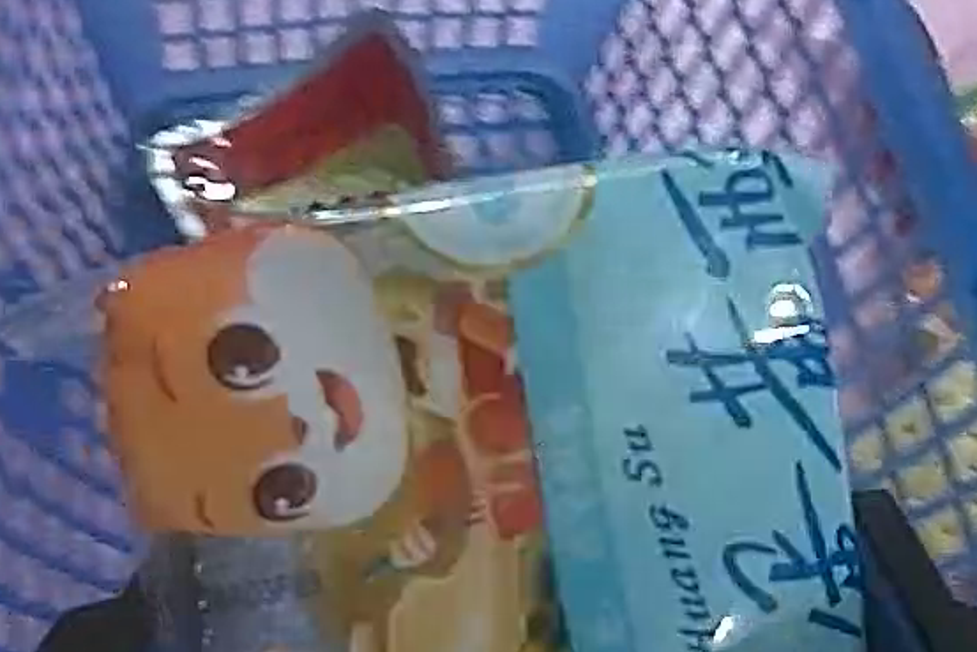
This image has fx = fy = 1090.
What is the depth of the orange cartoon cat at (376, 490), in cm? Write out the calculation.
True size ~ 3.3 cm
Edges: (155, 528), (533, 464)
Size in pixels = sqrt((533 - 155)**2 + (528 - 464)**2) = 383 px
Distance from the camera = focal length * true size / size in pixels = 1090 * 3.3 / 383 = 9.4 cm
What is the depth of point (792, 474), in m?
0.10
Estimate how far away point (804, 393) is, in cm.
9.7
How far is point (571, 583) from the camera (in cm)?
9.0
